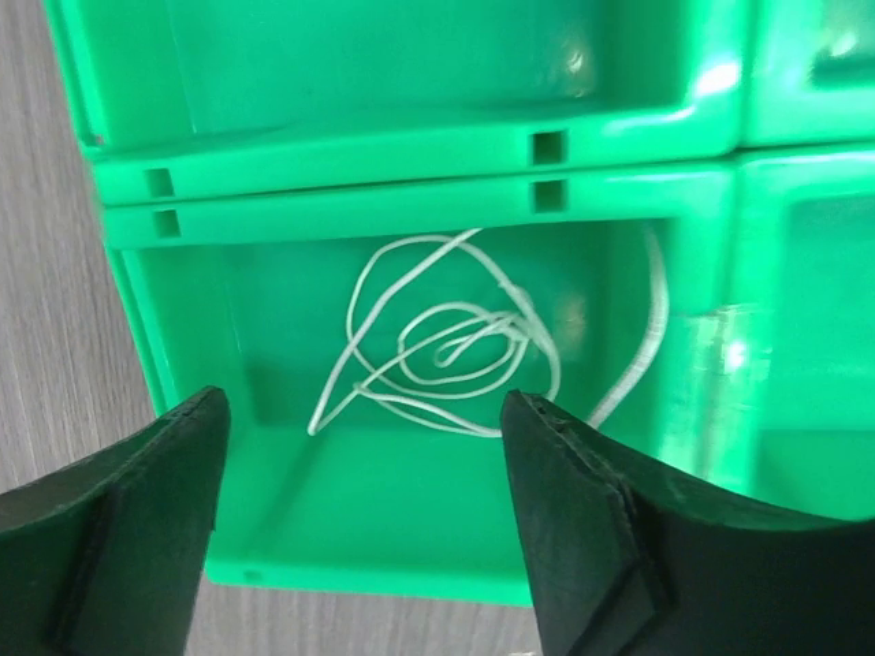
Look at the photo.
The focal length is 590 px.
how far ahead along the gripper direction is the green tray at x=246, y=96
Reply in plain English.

Estimated 11.0 centimeters.

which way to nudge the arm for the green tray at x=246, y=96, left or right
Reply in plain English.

It's left for the green tray at x=246, y=96.

